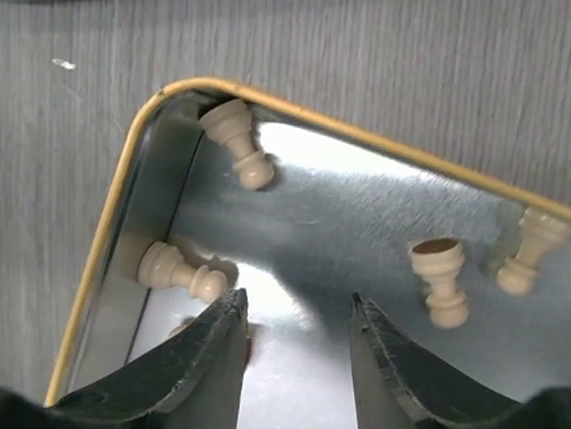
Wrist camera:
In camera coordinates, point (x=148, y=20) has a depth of 7.2 in.
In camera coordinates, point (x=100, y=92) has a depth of 7.4 in.
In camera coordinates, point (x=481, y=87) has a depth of 6.6 in.
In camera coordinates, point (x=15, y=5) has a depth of 7.5 in.
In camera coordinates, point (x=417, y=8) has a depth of 6.6 in.
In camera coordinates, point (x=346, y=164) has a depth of 6.8 in.
